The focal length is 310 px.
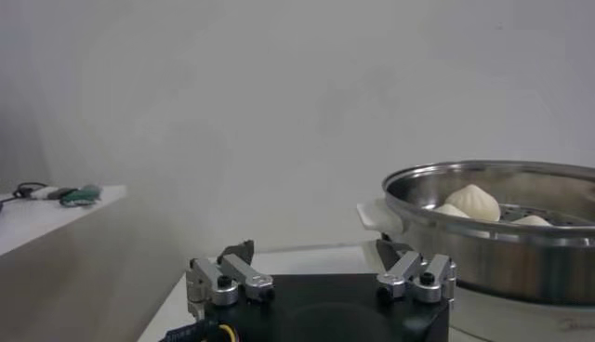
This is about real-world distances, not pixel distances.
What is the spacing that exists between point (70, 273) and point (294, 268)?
0.568 meters

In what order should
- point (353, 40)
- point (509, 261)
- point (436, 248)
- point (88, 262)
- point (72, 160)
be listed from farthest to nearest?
1. point (88, 262)
2. point (72, 160)
3. point (353, 40)
4. point (436, 248)
5. point (509, 261)

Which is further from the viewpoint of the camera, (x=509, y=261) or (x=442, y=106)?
(x=442, y=106)

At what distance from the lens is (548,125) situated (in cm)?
68.0

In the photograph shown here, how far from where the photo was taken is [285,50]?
2.084 feet

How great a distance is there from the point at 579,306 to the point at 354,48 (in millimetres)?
546

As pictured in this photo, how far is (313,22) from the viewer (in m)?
0.623

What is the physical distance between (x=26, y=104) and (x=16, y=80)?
51mm

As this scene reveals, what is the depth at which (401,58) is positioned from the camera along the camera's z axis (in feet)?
2.103

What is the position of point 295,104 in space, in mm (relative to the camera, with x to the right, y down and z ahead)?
(-11, -150, 662)

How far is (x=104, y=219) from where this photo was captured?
2.363 feet

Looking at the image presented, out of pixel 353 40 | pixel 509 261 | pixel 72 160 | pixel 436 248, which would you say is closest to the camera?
pixel 509 261

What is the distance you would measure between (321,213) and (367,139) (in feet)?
0.659

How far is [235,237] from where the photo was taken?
736 mm

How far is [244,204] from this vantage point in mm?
716

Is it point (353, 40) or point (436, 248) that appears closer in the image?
point (436, 248)

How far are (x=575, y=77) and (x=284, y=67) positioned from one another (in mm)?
630

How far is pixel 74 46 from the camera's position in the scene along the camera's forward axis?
62.9 cm

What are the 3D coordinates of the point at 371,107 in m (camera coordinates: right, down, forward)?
(0.155, -0.145, 0.665)

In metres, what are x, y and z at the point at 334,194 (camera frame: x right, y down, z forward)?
(0.079, 0.048, 0.713)

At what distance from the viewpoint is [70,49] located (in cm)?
63.0

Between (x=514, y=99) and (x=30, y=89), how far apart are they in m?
1.051

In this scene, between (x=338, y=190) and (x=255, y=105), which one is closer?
(x=255, y=105)
